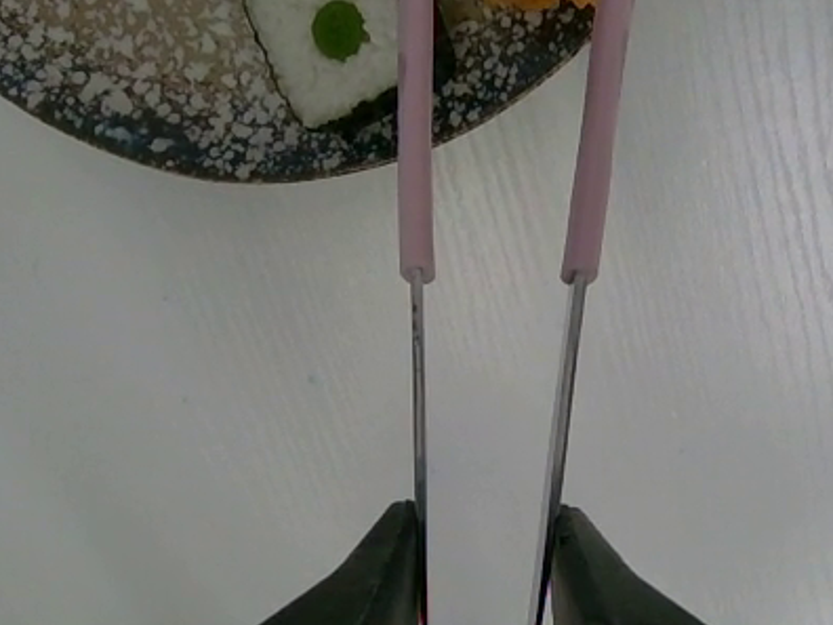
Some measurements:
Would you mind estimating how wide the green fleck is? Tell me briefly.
Close to 1.3 cm.
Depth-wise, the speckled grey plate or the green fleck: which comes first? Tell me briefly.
It looks like the green fleck is nearer.
